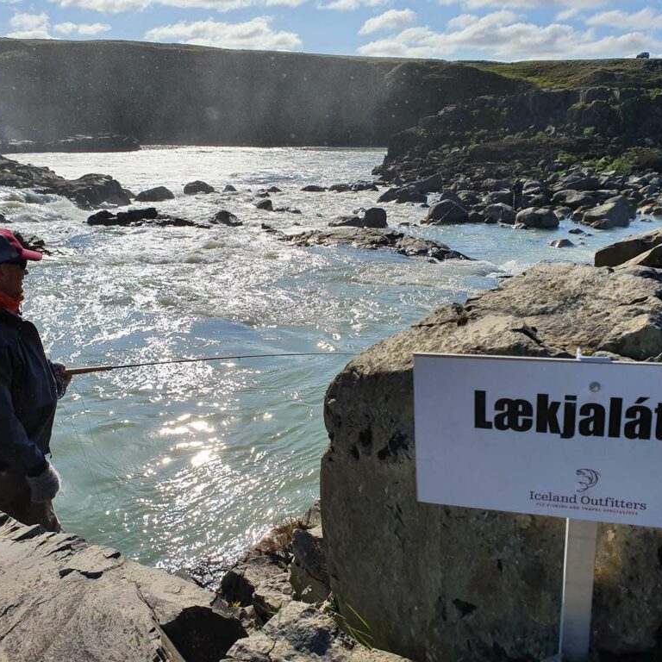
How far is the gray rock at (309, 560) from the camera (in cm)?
386.3
